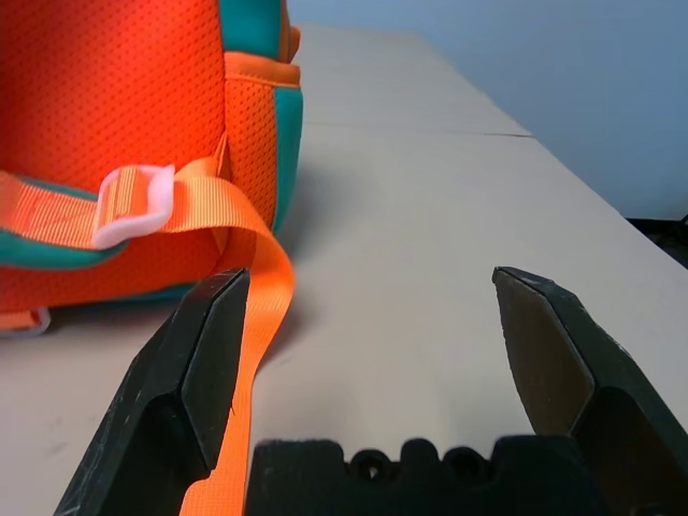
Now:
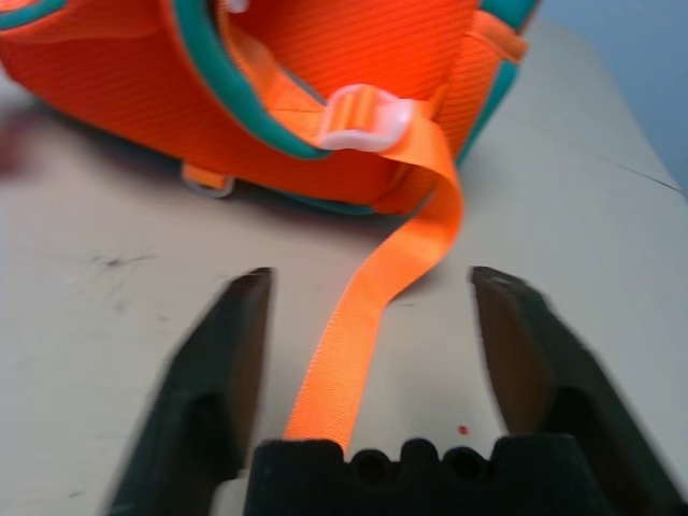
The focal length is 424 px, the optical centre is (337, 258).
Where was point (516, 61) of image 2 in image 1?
[292, 85]
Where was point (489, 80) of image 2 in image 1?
[271, 111]
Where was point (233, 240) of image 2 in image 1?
[68, 374]
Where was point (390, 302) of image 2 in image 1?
[262, 366]
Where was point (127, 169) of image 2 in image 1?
out of view
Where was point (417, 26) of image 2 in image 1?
[167, 88]
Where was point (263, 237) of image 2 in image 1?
[105, 355]
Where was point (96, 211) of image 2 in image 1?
out of view
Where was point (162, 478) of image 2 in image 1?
on the gripper
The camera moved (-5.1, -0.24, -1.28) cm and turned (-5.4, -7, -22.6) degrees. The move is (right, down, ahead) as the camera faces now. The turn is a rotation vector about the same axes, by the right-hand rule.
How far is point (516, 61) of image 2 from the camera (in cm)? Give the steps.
Match in image 1: (292, 85)
Lens distortion: small
Without the rotation = (292, 85) rotated by (5.4, 7, 22.6) degrees = (423, 42)
Parallax in x = 423 - 516 = -93 px
Pixels from centre = 423 - 337 = 86 px
Depth = (focal length * move right - pixels from centre * move ahead) / parallax = (424 * (-5.1) - 86 * (-1.28)) / (-93) = (-2162.4 - (-110.08)) / (-93) = -2052.32 / (-93) = 22.1 cm
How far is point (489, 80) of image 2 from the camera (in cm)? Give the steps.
Match in image 1: (271, 111)
Lens distortion: small
Without the rotation = (271, 111) rotated by (5.4, 7, 22.6) degrees = (392, 61)
Parallax in x = 392 - 489 = -97 px
Pixels from centre = 392 - 337 = 55 px
Depth = (focal length * move right - pixels from centre * move ahead) / parallax = (424 * (-5.1) - 55 * (-1.28)) / (-97) = (-2162.4 - (-70.4)) / (-97) = -2092 / (-97) = 21.6 cm
